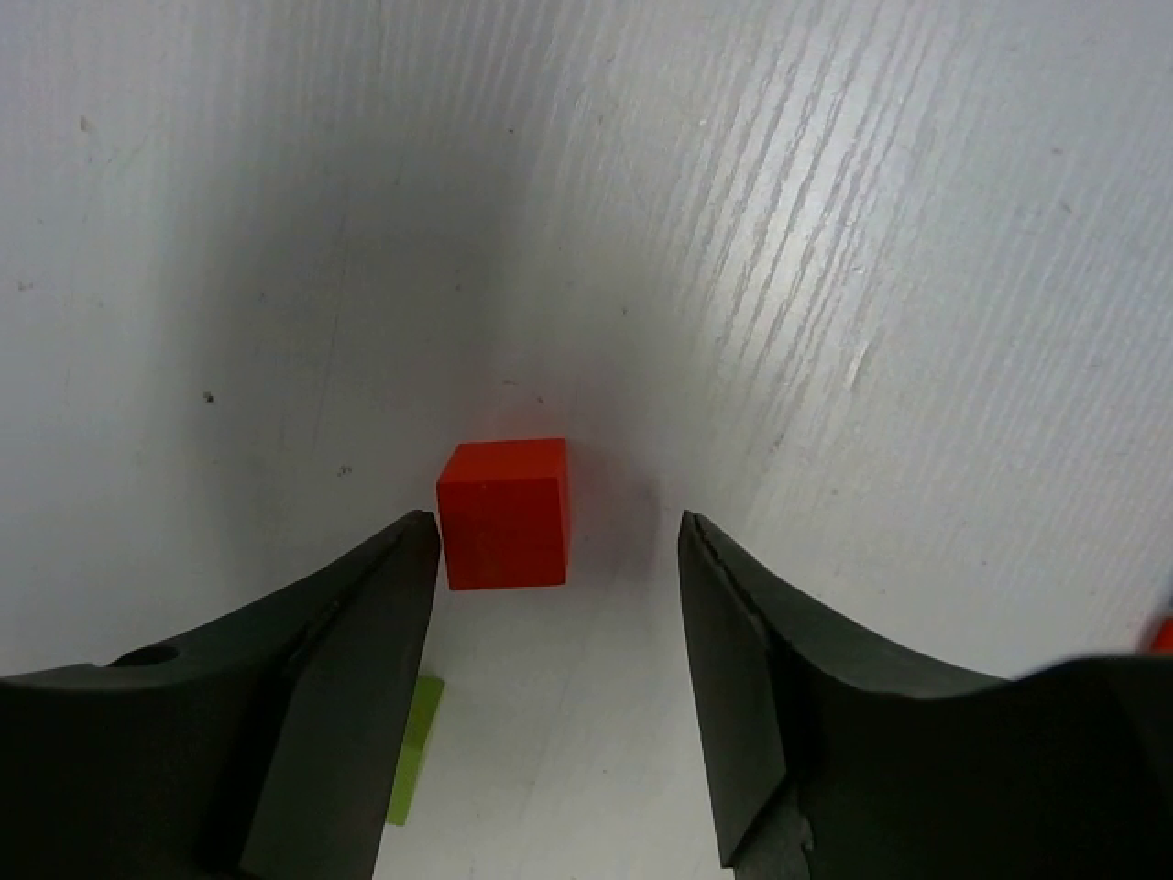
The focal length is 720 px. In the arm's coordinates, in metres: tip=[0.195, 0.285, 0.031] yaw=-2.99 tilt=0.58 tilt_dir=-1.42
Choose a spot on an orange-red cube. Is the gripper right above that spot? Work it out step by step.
Orange-red cube: at (504, 512)
Spot straight below the gripper: (556, 530)
Error right in the image ≈ -0.010 m
Error up in the image ≈ 0.006 m
Image right, in the arm's axes = (cos(yaw), sin(yaw)) = (cos(-2.99), sin(-2.99)) = (-0.989, -0.151)
Image up, in the arm's axes = (-sin(yaw), cos(yaw)) = (0.151, -0.989)
Move = error right × image right + error up × image up = -0.010 × (-0.989, -0.151) + 0.006 × (0.151, -0.989) = (0.011, -0.004) m
Goal = tip + move = (0.195, 0.285) + (0.011, -0.004) = (0.206, 0.281) m
Distance to move = √(0.011² + (-0.004)²) = 0.012 m
Lined up (within 0.02 m)? 0.012 < 0.02, so yes
